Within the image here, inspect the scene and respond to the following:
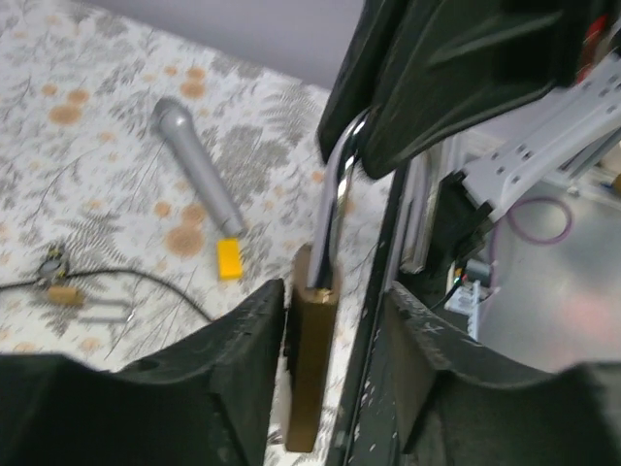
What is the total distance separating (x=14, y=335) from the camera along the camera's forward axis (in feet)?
1.43

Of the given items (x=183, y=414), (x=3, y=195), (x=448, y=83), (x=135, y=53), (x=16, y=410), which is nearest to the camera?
(x=16, y=410)

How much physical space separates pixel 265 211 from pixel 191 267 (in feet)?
0.41

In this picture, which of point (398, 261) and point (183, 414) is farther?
point (398, 261)

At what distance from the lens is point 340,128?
0.385 ft

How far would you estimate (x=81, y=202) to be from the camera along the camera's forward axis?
1.742 ft

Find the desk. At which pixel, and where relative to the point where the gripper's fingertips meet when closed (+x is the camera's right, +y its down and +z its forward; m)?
[42,164], offset (-0.348, -0.107, 0.403)

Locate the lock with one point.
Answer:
(311, 368)

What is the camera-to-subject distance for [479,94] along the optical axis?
134 mm

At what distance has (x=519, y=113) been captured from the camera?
0.70 meters

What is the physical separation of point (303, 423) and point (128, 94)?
25.24 inches

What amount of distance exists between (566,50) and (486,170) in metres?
0.33

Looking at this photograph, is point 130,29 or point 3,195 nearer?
point 3,195

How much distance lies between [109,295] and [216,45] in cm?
50.1

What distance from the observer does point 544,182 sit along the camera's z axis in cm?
71.3

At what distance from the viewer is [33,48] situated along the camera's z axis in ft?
2.17

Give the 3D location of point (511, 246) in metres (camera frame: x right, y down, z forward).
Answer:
(0.308, 0.020, 0.617)

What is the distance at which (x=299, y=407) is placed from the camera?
5.00 inches

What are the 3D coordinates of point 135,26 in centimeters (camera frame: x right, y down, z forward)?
(-29.9, -35.4, 73.5)
